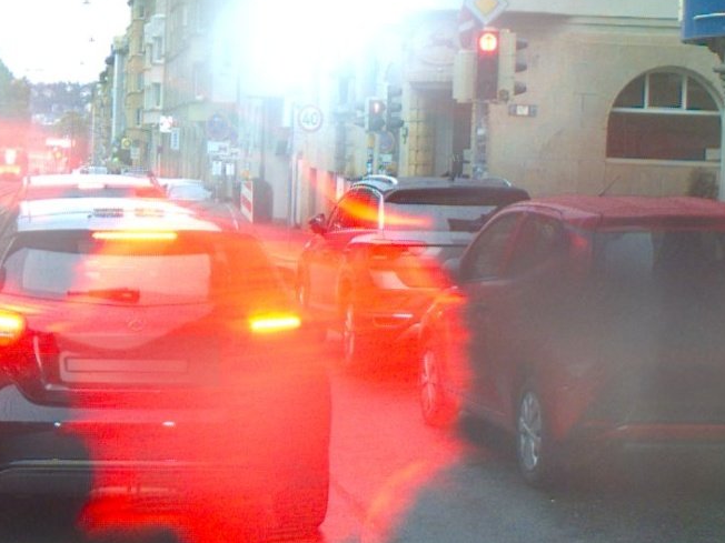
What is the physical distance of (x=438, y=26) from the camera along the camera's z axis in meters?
35.2

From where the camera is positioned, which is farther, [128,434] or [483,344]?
[483,344]

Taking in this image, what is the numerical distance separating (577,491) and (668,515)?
0.46m

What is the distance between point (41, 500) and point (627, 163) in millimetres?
28877

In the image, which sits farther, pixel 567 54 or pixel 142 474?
pixel 567 54

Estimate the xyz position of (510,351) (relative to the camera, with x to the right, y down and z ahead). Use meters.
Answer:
(0.79, 0.41, 9.88)

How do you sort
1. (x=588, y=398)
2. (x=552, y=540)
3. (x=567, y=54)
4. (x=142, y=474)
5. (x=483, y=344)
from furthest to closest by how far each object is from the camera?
1. (x=567, y=54)
2. (x=483, y=344)
3. (x=588, y=398)
4. (x=552, y=540)
5. (x=142, y=474)

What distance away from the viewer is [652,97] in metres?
35.7

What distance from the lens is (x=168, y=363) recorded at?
7574mm

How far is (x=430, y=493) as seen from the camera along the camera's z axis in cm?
915

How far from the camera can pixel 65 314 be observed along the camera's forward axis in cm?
754

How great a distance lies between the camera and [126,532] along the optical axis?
752 cm

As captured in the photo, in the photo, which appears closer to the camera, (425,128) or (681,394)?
(681,394)

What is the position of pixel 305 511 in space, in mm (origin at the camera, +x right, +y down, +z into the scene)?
(-250, 975, 7750)

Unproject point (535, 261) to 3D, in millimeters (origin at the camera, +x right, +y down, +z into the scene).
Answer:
(943, -55, 10163)

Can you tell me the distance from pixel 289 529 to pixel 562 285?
236 cm

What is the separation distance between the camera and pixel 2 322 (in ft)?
24.6

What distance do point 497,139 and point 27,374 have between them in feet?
91.7

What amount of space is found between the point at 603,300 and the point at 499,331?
112cm

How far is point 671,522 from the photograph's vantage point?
8993 mm

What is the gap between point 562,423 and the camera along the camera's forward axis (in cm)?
929

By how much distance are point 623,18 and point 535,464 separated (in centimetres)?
2653

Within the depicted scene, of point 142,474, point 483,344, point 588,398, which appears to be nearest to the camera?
point 142,474
